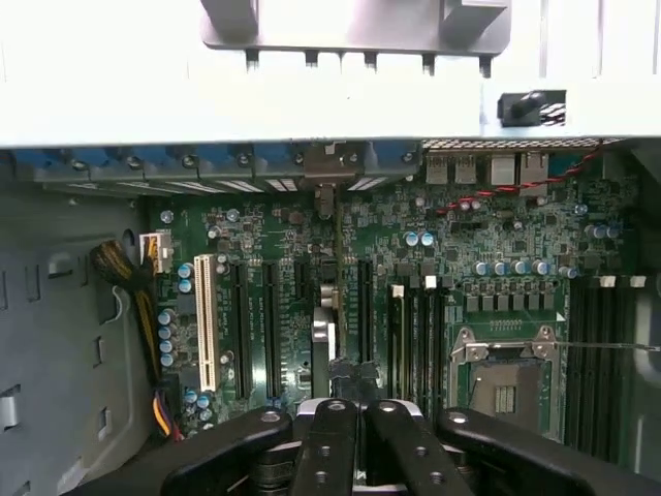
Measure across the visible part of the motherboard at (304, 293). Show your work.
Actual size ≈ 27.4 cm
Edge pixels: (158, 291), (569, 297)
Size in pixels = √((569 - 158)² + (297 - 291)²) = 411 px
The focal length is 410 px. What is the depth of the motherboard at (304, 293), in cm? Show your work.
Distance from the camera = focal length · actual size / size in pixels = 410 · 27.4 / 411 = 27.3 cm
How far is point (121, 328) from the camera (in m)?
0.230
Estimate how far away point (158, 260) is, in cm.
23.6
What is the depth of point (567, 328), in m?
0.276
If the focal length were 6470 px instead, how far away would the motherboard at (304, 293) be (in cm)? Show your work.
Distance from the camera = focal length · actual size / size in pixels = 6470 · 27.4 / 411 = 431.3 cm
